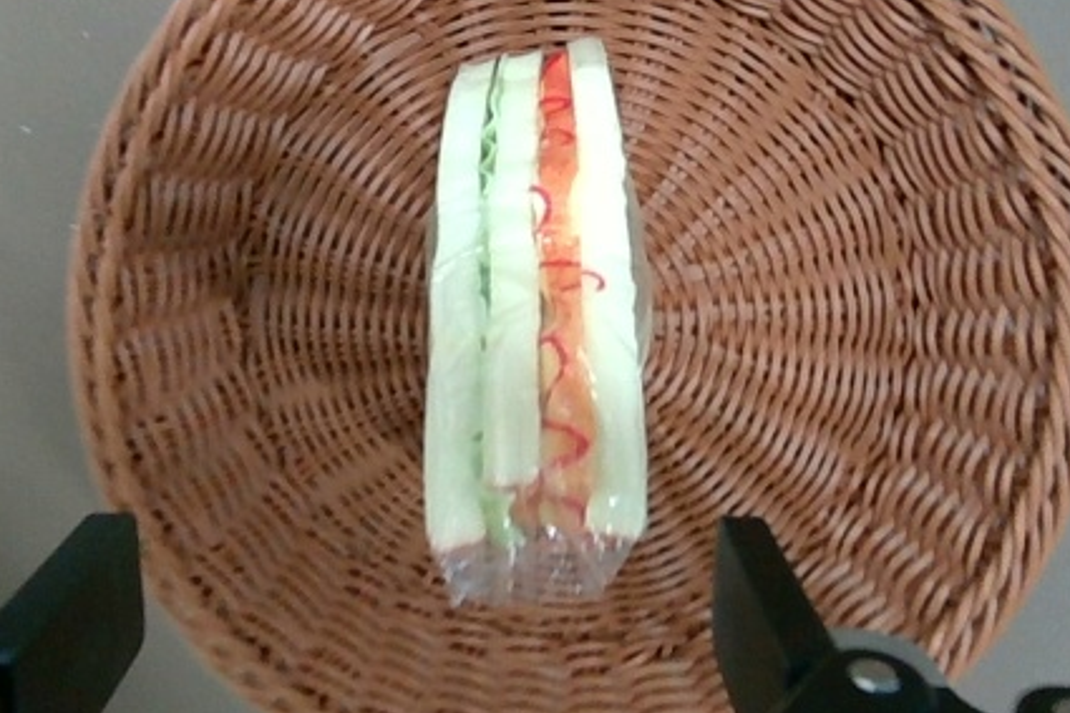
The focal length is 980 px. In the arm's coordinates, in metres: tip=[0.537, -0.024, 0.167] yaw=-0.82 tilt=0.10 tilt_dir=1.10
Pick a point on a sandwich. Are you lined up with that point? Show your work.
Sandwich: pixel (537, 326)
Spot straight below the gripper: (459, 442)
Error right in the image ≈ 0.017 m
Error up in the image ≈ 0.023 m
Image right, in the arm's axes = (cos(yaw), sin(yaw)) = (cos(-0.82), sin(-0.82)) = (0.682, -0.731)
Image up, in the arm's axes = (-sin(yaw), cos(yaw)) = (0.731, 0.682)
Move = error right × image right + error up × image up = 0.017 × (0.682, -0.731) + 0.023 × (0.731, 0.682) = (0.028, 0.003) m
Target = tip + move = (0.537, -0.024) + (0.028, 0.003) = (0.565, -0.021) m
Length of the move = √(0.028² + 0.003²) = 0.028 m
Lined up (within 0.02 m)? 0.028 ≥ 0.02, so no
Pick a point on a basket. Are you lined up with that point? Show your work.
Basket: pixel (842, 230)
Spot straight below the gripper: (459, 442)
Error right in the image ≈ 0.113 m
Error up in the image ≈ 0.036 m
Image right, in the arm's axes = (cos(yaw), sin(yaw)) = (cos(-0.82), sin(-0.82)) = (0.682, -0.731)
Image up, in the arm's axes = (-sin(yaw), cos(yaw)) = (0.731, 0.682)
Move = error right × image right + error up × image up = 0.113 × (0.682, -0.731) + 0.036 × (0.731, 0.682) = (0.103, -0.058) m
Target = tip + move = (0.537, -0.024) + (0.103, -0.058) = (0.640, -0.082) m
Length of the move = √(0.103² + (-0.058)²) = 0.118 m
Lined up (within 0.02 m)? 0.118 ≥ 0.02, so no
